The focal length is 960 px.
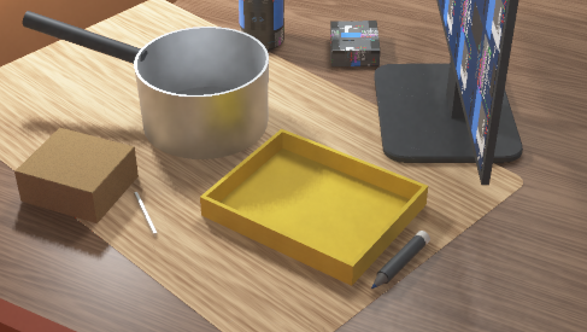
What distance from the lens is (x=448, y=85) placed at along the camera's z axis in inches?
50.35

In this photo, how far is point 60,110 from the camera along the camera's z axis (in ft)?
4.251

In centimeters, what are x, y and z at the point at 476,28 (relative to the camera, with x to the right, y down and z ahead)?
(19.1, -14.4, 103.4)

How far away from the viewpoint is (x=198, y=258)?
106.1 cm

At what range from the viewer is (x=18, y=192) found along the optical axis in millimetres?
1155

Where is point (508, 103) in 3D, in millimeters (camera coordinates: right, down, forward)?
(279, -81, 1286)

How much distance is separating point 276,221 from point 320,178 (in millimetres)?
96

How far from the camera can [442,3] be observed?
1.267 metres

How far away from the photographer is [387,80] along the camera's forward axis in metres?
1.333

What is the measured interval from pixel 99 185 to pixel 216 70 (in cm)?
29.7

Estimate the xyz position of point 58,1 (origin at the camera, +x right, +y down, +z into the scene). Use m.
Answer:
(-0.396, -0.277, 1.607)

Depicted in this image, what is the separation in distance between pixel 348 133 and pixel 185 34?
0.255 metres

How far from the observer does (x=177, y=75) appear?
4.295 feet

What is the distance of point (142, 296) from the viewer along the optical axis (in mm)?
1015

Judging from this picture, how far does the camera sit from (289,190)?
1153 millimetres

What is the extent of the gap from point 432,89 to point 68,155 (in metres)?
0.495
